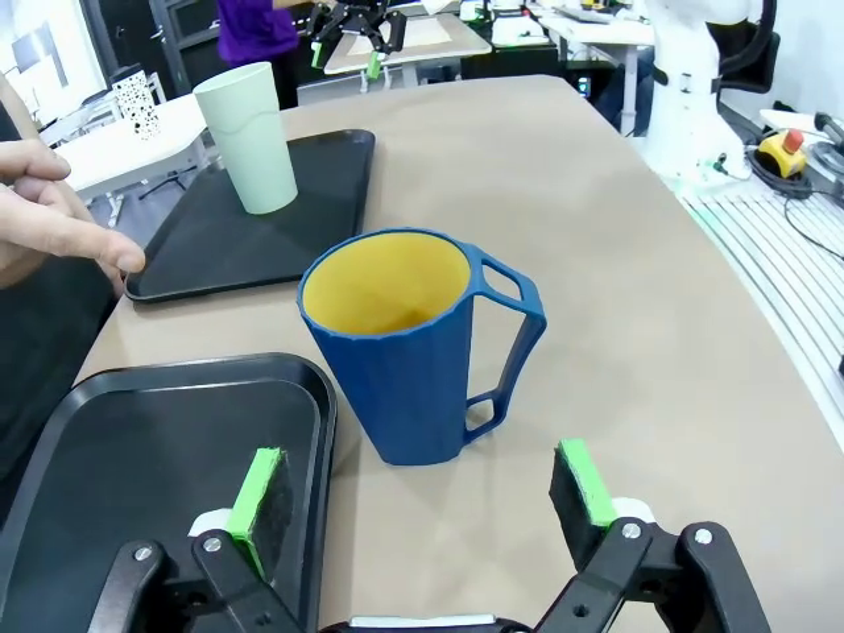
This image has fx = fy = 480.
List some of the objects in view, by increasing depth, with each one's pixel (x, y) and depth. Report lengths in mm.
blue mug: [389, 311], 257 mm
black tray: [127, 455], 284 mm
light green cup: [240, 106], 415 mm
black tray: [209, 243], 477 mm

